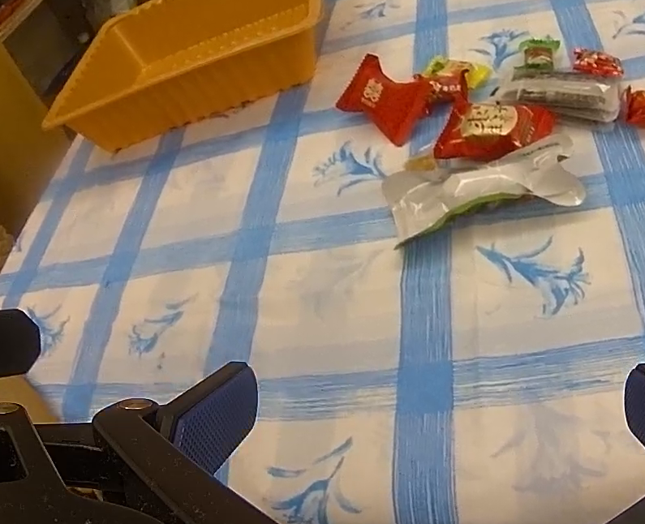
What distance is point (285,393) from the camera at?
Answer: 12.7 in
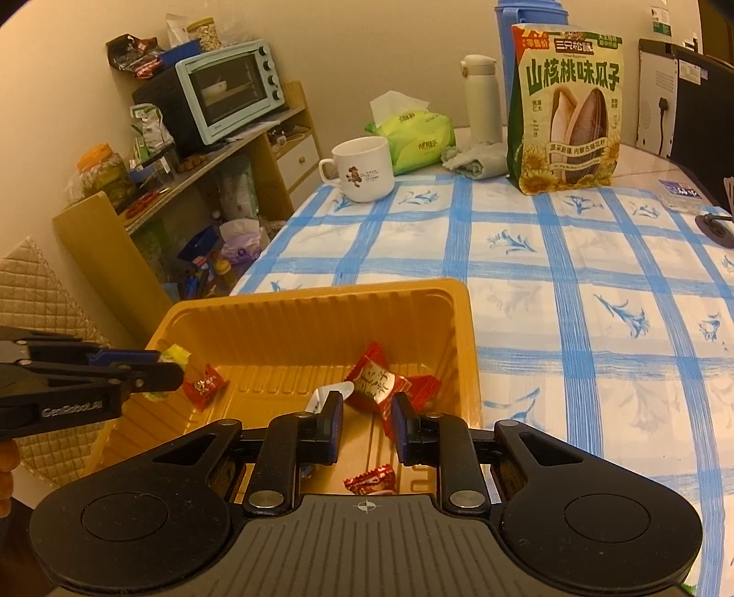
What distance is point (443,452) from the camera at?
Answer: 3.0 in
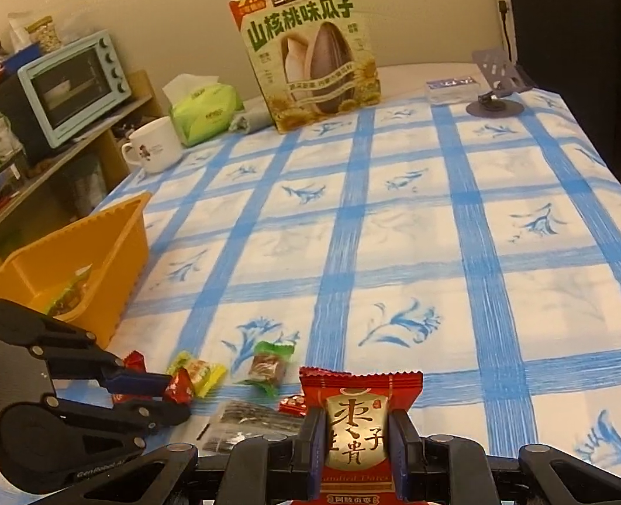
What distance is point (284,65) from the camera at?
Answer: 25.9 in
